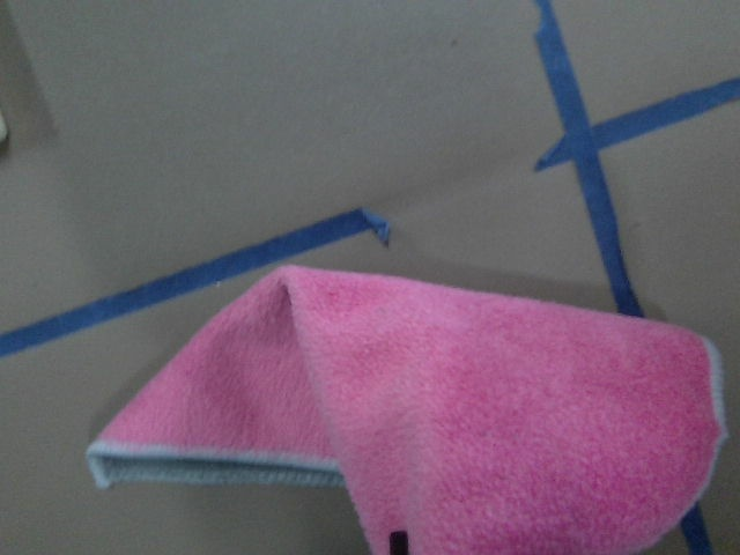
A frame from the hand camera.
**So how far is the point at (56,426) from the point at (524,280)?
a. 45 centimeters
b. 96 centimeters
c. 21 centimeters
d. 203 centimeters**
c.

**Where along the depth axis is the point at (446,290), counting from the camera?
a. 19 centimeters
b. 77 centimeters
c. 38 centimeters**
a.

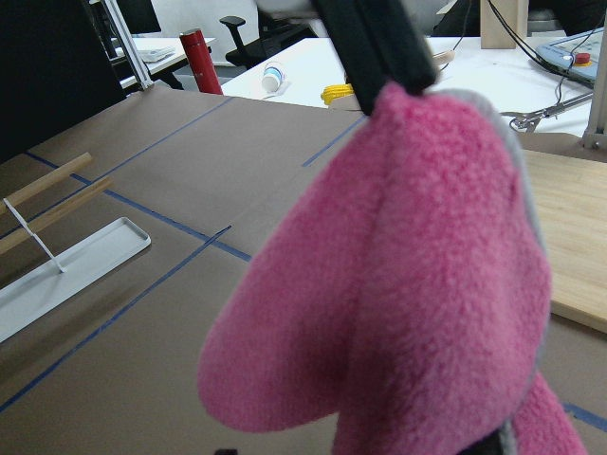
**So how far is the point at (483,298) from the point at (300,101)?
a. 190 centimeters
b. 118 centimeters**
b.

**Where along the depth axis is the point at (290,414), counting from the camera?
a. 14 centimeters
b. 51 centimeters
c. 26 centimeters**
a.

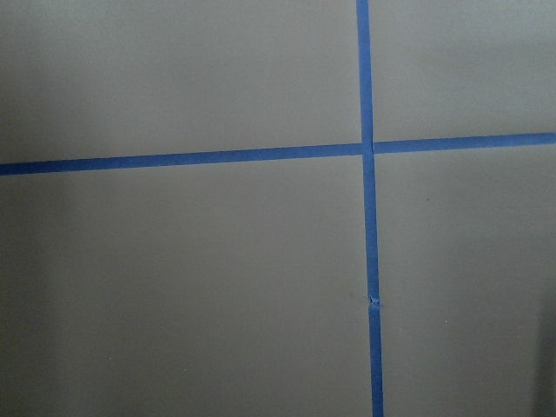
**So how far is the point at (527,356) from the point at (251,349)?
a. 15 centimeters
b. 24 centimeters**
b.

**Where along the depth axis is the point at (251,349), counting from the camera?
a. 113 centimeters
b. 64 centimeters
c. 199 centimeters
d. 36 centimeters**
d.

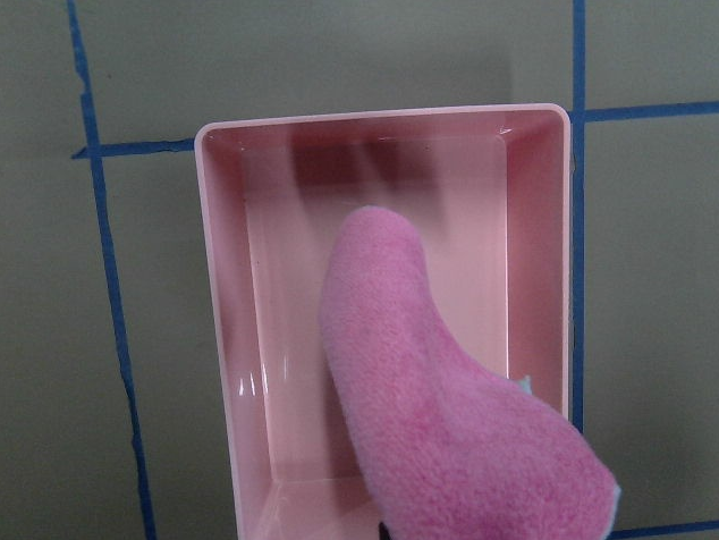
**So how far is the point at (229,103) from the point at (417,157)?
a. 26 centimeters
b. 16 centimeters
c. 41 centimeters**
b.

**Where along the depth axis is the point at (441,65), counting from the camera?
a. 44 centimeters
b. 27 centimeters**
a.

